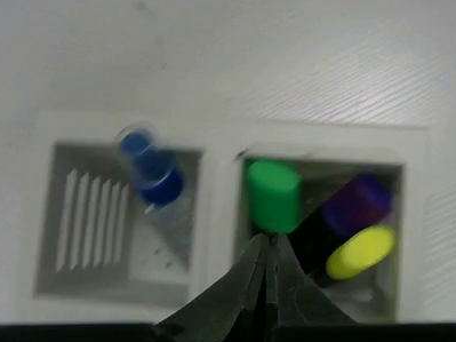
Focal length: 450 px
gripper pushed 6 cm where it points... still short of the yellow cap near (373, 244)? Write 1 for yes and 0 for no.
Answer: 0
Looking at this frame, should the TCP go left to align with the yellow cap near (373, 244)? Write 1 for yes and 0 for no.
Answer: 0
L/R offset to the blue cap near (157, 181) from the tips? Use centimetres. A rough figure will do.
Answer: 5 cm to the left, more or less.
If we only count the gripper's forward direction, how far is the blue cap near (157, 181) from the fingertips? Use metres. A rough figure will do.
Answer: Estimated 0.05 m.
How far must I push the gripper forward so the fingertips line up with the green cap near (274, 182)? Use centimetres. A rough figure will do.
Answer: 5 cm in the pointing direction.
